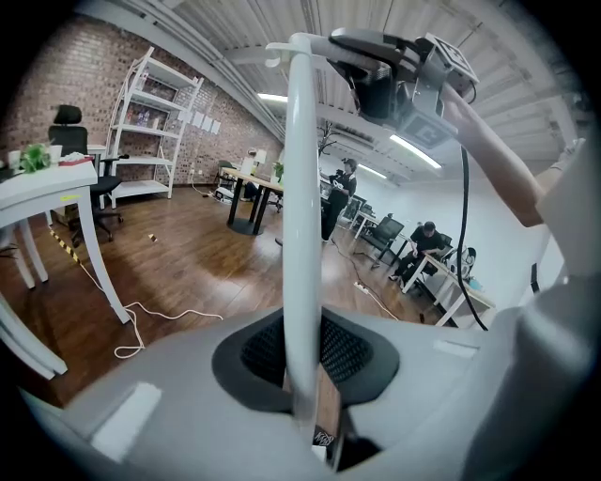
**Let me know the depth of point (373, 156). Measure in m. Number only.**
4.5

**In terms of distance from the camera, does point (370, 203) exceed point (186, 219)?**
yes

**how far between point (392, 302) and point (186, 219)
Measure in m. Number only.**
3.0

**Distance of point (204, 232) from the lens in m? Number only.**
1.5

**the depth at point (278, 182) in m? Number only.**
1.9

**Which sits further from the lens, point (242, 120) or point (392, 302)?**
point (242, 120)

